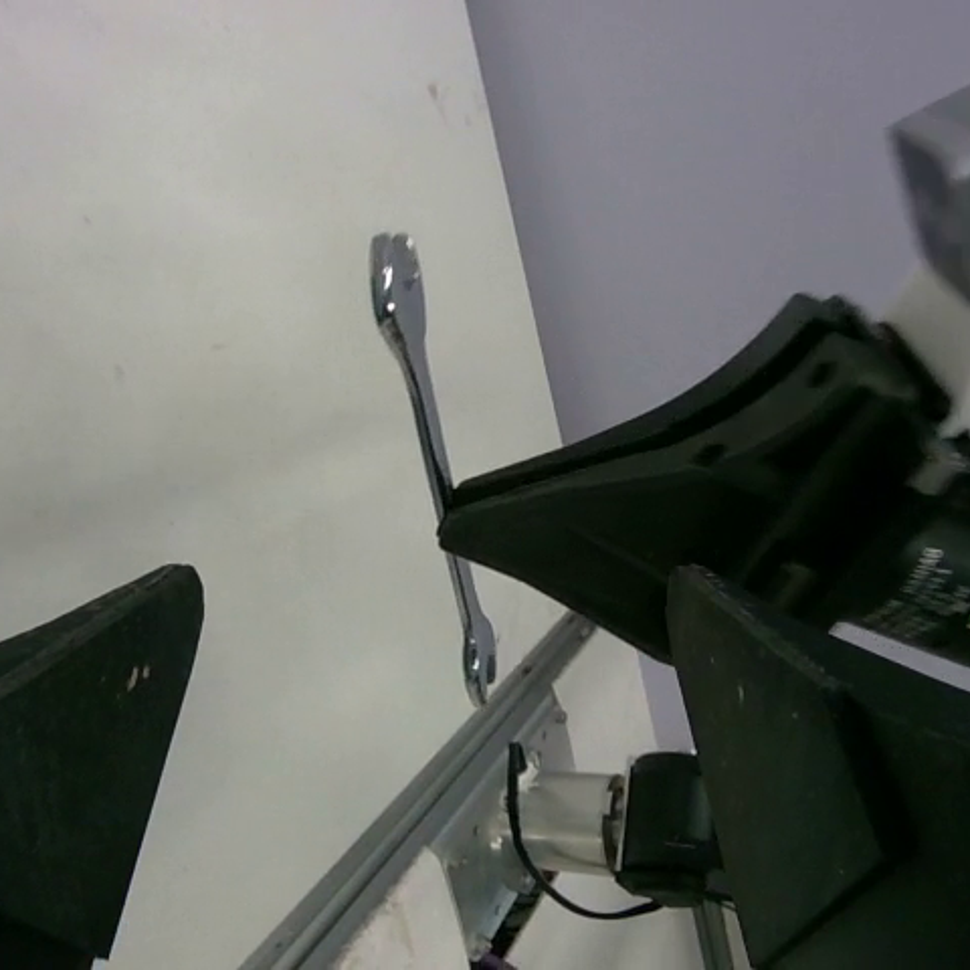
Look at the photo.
<question>how far from the silver wrench located at [397, 267] are the gripper tips right now</question>
<answer>about 89 mm</answer>
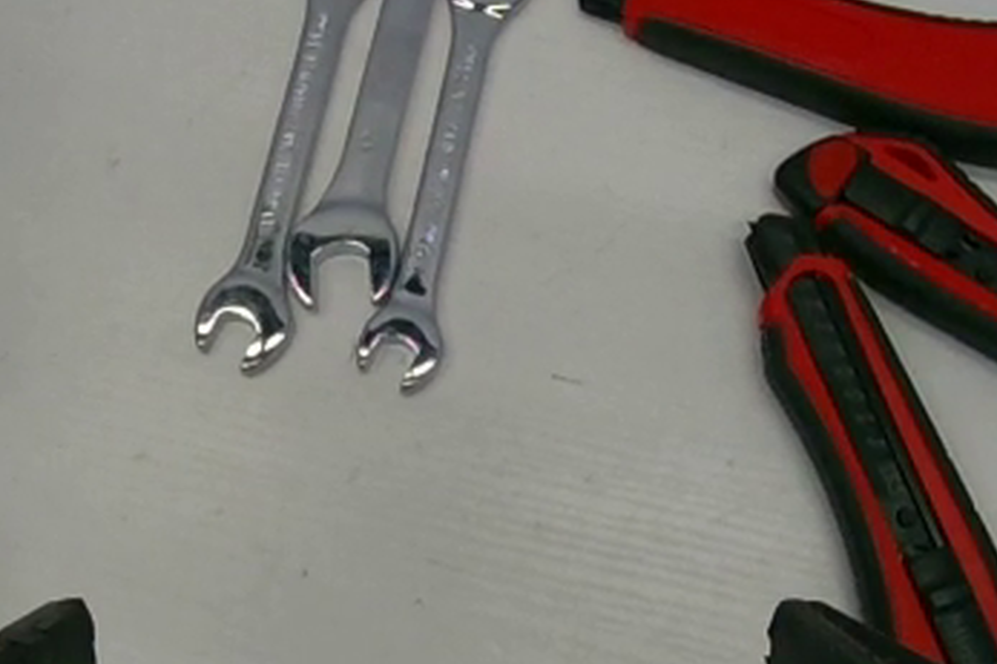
<question>how far from the silver wrench located at [487, 1] are the gripper tips right now</question>
<answer>about 262 mm</answer>
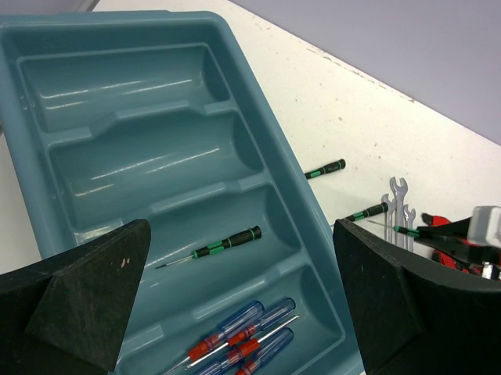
<question>how far from the teal-blue tray located at [138, 116] are the gripper tips right now</question>
<answer>about 275 mm</answer>
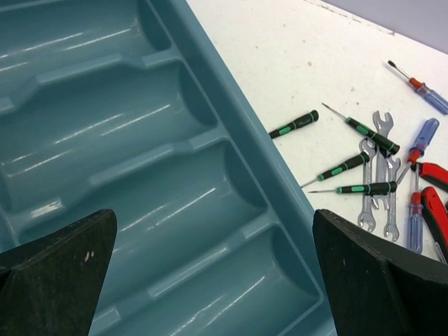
<question>how far from the green-marked screwdriver located at [361, 158] are the gripper tips right now</question>
<answer>about 427 mm</answer>
